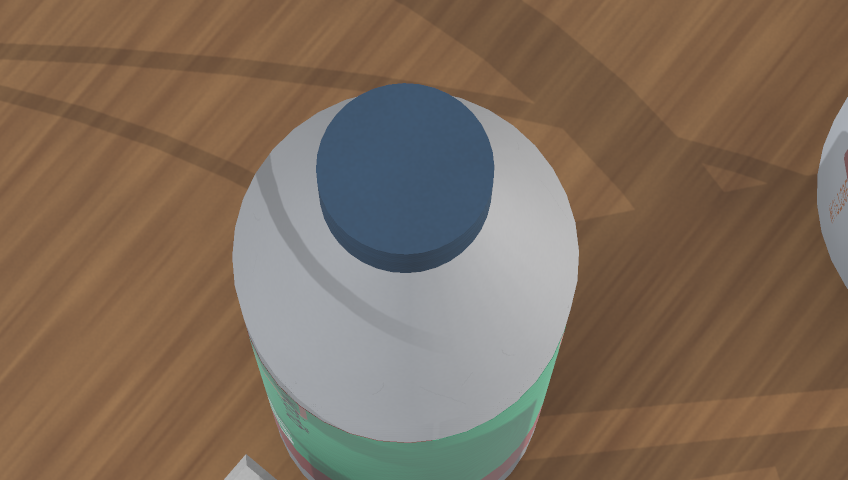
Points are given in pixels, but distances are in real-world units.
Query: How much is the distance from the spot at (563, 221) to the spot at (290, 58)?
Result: ~17.2 centimeters.
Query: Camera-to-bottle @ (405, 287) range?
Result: ~40.9 centimeters.
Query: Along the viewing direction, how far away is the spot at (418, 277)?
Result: ~40.7 centimeters.
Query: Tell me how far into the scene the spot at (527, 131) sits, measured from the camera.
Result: ~59.2 centimeters.
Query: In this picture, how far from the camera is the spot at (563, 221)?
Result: ~44.2 centimeters.
